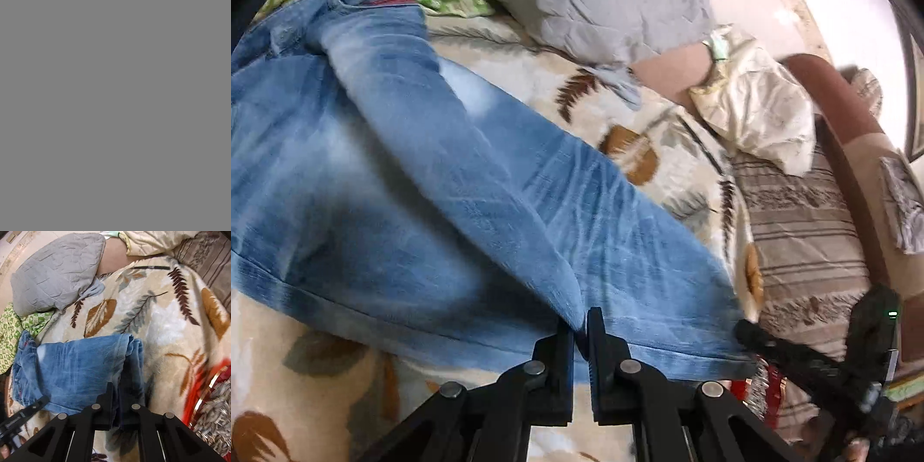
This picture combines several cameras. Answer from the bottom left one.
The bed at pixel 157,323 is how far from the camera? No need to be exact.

It's roughly 19 cm from the lens.

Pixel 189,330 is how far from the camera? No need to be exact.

It's roughly 18 cm from the lens.

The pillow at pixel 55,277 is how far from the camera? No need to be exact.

It's roughly 31 cm from the lens.

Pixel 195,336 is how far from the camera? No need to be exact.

It's roughly 17 cm from the lens.

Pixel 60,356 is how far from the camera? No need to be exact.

It's roughly 22 cm from the lens.

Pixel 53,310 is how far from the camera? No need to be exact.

It's roughly 46 cm from the lens.

